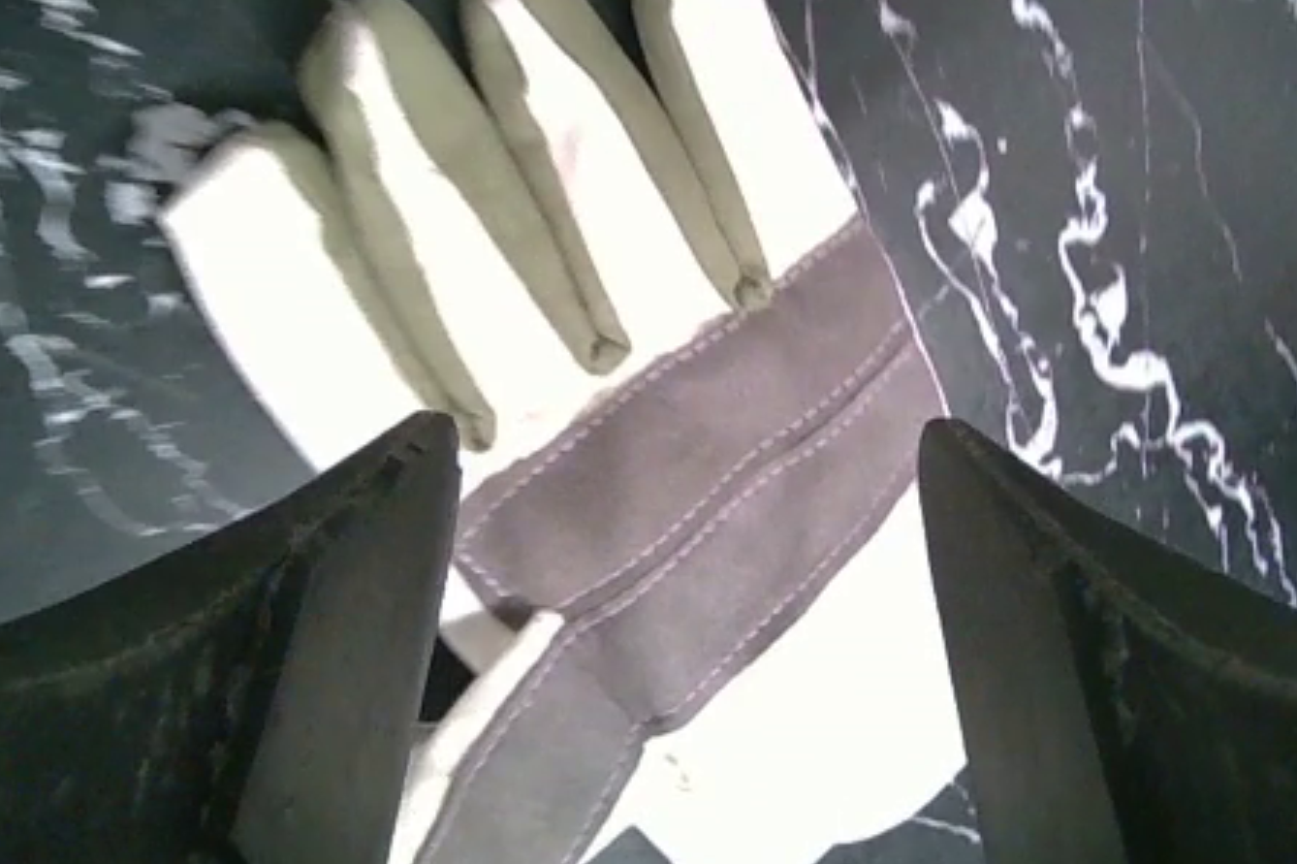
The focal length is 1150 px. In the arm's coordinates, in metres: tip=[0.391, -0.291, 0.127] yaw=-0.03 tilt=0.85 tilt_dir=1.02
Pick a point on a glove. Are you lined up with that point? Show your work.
Glove: pixel (620, 274)
Spot straight below the gripper: (451, 320)
Error right in the image ≈ 0.038 m
Error up in the image ≈ 0.007 m
Image right, in the arm's axes = (cos(yaw), sin(yaw)) = (cos(-0.03), sin(-0.03)) = (1.000, -0.030)
Image up, in the arm's axes = (-sin(yaw), cos(yaw)) = (0.030, 1.000)
Move = error right · image right + error up · image up = 0.038 · (1.000, -0.030) + 0.007 · (0.030, 1.000) = (0.038, 0.006) m
New position = tip + move = (0.391, -0.291) + (0.038, 0.006) = (0.429, -0.285) m
Distance to move = √(0.038² + 0.006²) = 0.038 m
Lined up (within 0.02 m)? 0.038 ≥ 0.02, so no
